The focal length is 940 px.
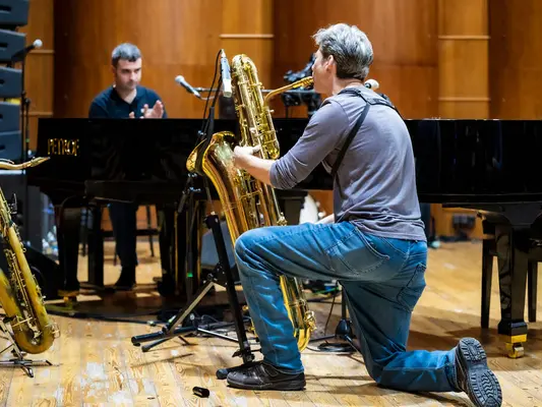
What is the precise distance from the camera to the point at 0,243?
5.85 metres

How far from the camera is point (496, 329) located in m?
5.17

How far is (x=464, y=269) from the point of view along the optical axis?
7278 millimetres

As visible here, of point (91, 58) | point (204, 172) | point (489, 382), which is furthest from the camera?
point (91, 58)

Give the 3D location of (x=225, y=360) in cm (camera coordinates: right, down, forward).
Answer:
(-21, 74, 442)

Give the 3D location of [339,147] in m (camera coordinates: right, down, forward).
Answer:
(0.27, -0.22, 3.70)

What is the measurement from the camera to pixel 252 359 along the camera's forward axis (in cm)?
409

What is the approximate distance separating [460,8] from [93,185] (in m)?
5.02

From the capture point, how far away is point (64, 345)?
4.73m

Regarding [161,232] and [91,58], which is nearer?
[161,232]

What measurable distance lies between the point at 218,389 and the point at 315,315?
1.65 metres

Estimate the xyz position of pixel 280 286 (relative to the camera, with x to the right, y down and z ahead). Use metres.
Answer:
(0.04, 0.34, 3.87)

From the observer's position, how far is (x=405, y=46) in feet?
28.3

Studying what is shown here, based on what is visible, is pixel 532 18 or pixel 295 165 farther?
pixel 532 18

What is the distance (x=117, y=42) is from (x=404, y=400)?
5.66m

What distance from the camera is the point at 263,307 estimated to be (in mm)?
3750

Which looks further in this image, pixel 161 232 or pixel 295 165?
pixel 161 232

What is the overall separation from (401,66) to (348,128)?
16.9ft

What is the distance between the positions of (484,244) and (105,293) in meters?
2.51

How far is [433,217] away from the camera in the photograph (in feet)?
28.8

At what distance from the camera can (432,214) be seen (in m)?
8.83

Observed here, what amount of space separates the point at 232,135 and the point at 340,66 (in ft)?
2.17

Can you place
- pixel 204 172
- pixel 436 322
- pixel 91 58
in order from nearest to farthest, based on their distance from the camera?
pixel 204 172
pixel 436 322
pixel 91 58
